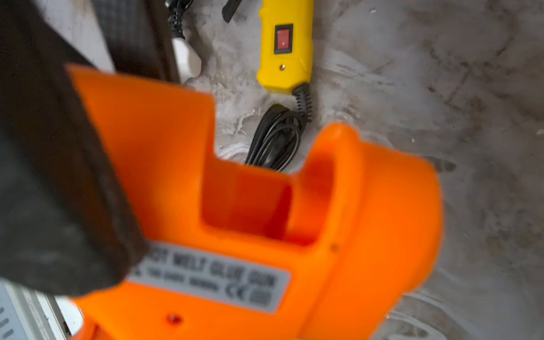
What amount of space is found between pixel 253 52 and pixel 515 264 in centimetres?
19.4

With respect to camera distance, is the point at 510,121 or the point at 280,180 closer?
the point at 280,180

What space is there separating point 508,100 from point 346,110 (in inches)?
3.22

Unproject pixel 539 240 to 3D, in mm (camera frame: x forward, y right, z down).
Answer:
(201, 141, 38)

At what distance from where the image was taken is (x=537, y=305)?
199mm

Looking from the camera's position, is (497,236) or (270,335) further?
(497,236)

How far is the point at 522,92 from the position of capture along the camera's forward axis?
0.678 feet

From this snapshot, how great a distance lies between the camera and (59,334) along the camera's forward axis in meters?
0.246

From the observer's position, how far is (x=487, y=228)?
0.672 ft

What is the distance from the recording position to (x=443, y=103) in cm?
21.2

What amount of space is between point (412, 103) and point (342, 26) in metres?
0.061

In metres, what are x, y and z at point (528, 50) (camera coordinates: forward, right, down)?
(0.207, 0.132, -0.057)

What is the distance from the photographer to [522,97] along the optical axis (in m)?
0.206

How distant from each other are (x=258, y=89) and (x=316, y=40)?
0.045 metres

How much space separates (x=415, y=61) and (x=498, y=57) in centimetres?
3.9

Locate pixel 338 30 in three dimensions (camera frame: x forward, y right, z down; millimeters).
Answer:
(223, 38, -80)

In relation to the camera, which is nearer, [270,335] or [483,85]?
[270,335]

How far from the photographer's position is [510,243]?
0.666ft

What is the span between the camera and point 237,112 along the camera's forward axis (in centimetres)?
23.0

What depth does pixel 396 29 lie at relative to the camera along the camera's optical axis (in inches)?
8.58
